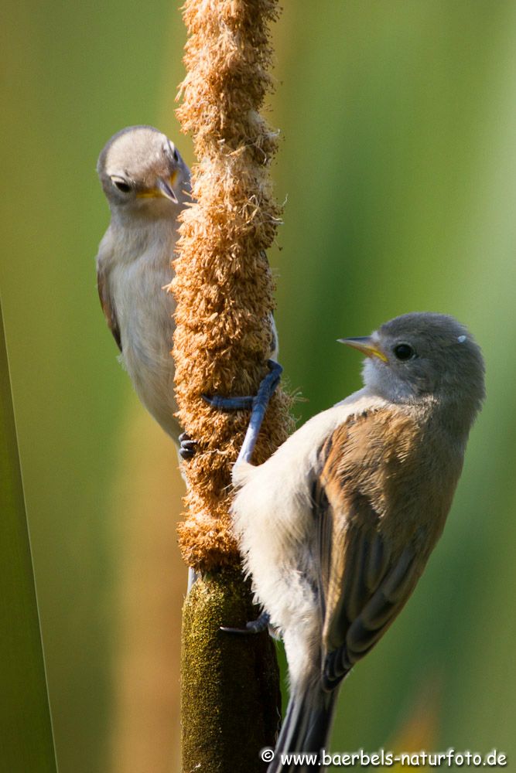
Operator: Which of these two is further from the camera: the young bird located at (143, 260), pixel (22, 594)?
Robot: I think the young bird located at (143, 260).
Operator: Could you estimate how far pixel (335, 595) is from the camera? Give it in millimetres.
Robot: It's roughly 166 mm from the lens.
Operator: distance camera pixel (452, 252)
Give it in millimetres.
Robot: Depth: 165 mm.
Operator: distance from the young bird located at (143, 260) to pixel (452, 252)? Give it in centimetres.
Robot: ~6.6 cm
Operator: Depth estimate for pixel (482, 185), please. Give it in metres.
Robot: Its depth is about 0.163 m.
